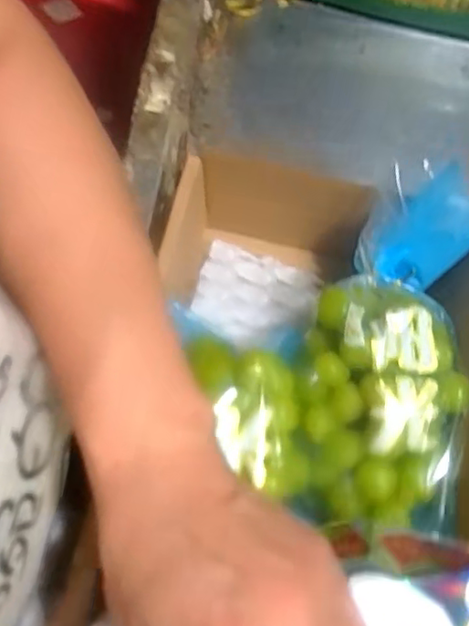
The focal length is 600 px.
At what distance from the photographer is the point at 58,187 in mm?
262

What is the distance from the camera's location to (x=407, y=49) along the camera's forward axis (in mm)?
633

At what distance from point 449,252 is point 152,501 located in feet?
1.049

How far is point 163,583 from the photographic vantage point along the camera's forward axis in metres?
0.196

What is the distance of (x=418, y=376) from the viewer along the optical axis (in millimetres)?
395

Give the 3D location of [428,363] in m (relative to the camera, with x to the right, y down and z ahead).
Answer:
(0.129, 0.033, 0.395)

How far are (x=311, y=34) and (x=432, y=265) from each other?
32.7cm

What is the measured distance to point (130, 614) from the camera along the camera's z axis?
0.204 m

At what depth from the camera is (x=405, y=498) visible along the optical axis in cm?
39.5

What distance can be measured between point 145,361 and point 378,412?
0.205 m

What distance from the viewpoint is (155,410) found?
231mm

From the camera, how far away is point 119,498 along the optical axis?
0.711ft

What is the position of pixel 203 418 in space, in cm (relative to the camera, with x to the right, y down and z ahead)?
(-1.2, 4.0, 23.6)

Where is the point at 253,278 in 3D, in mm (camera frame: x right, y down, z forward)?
(17, -30, 508)

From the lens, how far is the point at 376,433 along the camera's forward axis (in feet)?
1.290
